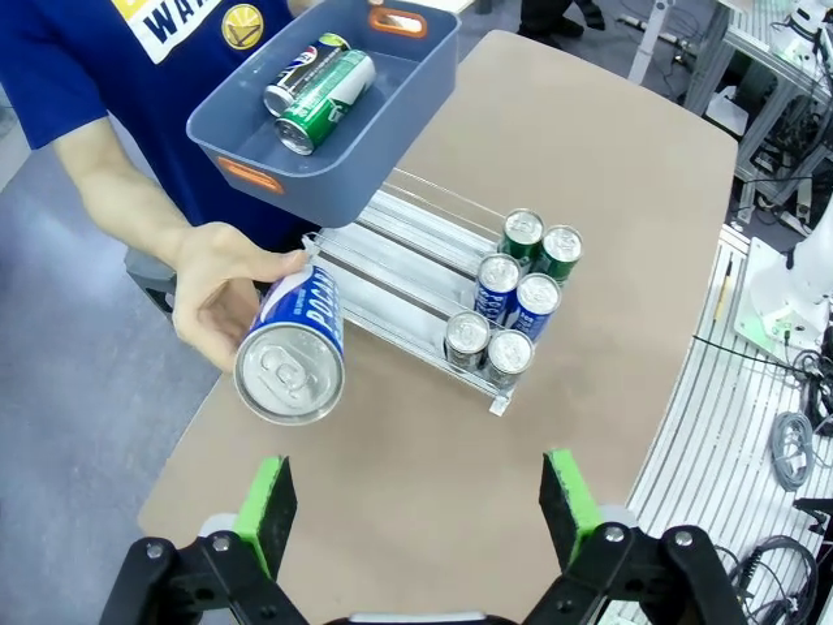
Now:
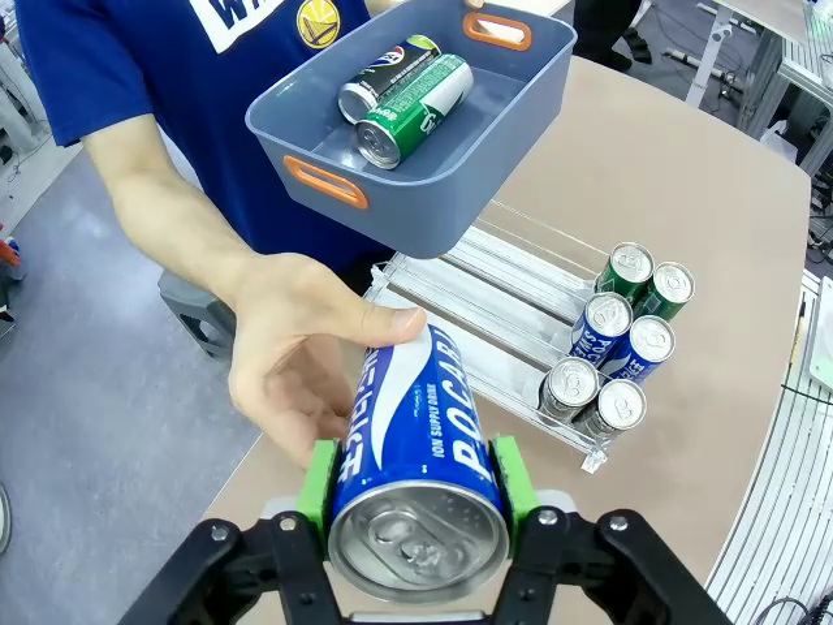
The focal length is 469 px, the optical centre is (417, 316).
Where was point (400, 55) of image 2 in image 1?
[312, 54]
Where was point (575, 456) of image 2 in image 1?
[487, 401]
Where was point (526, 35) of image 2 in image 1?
[422, 24]
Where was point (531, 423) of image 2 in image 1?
[445, 372]
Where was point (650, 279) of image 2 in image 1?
[540, 241]
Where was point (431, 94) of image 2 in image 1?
[336, 89]
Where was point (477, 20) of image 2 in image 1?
[380, 14]
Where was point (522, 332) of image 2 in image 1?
[436, 291]
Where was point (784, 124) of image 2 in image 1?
[733, 89]
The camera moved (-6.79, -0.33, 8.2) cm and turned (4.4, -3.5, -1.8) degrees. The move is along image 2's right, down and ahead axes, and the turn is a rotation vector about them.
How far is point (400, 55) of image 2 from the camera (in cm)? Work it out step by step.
Match in image 1: (312, 54)
Lens distortion: too large to triangulate
Depth by eye: about 41.8 cm
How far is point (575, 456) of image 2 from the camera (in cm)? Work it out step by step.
Match in image 1: (487, 401)
Lens distortion: too large to triangulate
Depth by eye: about 53.7 cm
